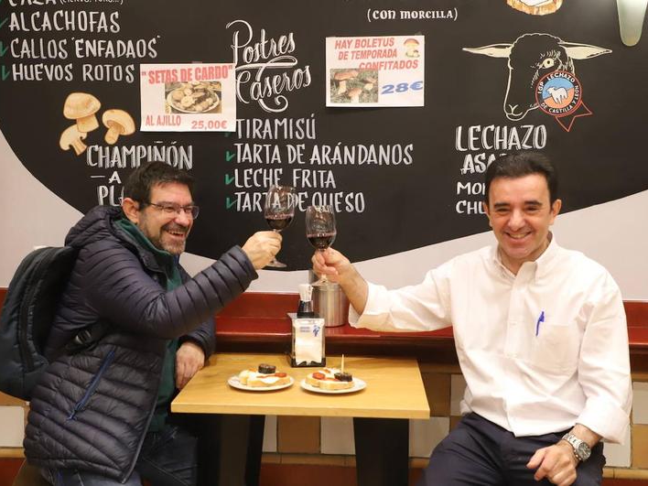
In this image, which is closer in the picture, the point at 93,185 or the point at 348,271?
the point at 348,271

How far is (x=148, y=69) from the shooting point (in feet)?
9.22

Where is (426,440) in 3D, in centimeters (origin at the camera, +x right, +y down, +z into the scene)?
(43, 82, 274)

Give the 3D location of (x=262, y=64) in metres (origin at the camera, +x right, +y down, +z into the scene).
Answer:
(-0.26, -0.75, 2.78)

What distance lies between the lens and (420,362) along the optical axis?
267 cm

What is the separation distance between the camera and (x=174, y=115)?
9.23 feet

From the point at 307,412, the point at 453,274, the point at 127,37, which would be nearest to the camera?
the point at 307,412

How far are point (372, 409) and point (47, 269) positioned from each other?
3.66 ft

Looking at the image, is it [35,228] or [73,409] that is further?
[35,228]

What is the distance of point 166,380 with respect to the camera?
2302 mm

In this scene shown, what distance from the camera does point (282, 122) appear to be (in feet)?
9.18

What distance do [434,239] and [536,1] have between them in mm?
1041

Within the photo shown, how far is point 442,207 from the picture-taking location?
108 inches

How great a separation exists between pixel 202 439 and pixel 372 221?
43.4 inches

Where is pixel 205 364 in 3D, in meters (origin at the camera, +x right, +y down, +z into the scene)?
(-0.44, 0.45, 2.42)

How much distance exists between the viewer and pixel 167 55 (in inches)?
110

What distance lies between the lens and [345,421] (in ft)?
9.12

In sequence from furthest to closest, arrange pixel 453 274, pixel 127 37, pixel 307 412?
pixel 127 37 > pixel 453 274 > pixel 307 412

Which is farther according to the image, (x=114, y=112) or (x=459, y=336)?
(x=114, y=112)

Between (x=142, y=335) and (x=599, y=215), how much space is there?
6.04 ft

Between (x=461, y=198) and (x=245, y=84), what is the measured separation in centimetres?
103

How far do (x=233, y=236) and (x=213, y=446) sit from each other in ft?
3.09

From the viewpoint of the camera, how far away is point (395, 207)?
2.77 meters
